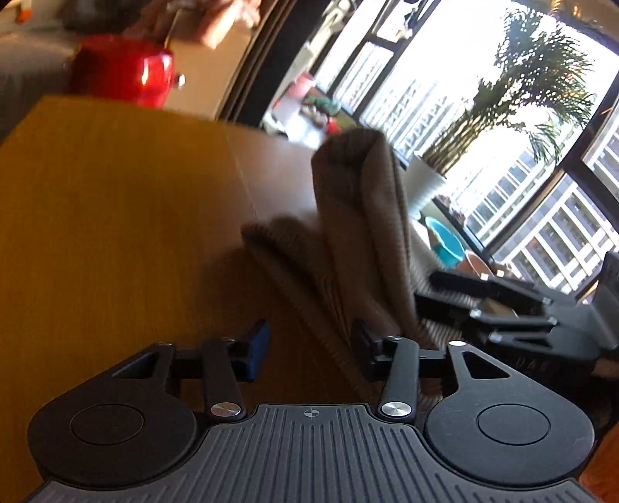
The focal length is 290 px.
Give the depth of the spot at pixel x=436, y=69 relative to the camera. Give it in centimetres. 211.9 centimetres.
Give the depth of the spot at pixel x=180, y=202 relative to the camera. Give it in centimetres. 21.7 centimetres.
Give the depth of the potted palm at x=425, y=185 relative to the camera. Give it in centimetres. 181.1 centimetres.
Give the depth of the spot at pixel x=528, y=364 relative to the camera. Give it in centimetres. 11.6 centimetres.
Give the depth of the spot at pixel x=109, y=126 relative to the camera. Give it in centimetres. 23.2 centimetres.
